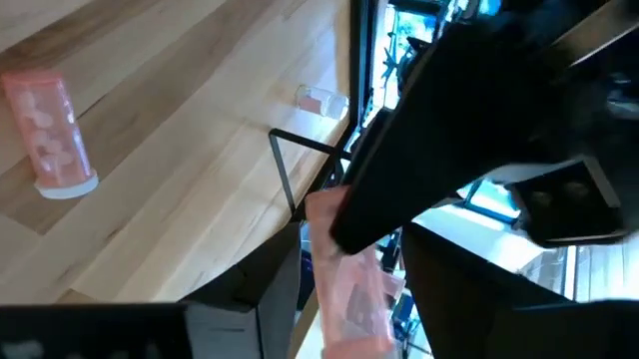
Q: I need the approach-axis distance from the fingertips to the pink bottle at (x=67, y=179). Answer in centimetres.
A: 6.3 centimetres ahead.
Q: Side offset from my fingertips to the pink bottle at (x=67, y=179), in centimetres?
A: It comes to 14.8 centimetres to the left.
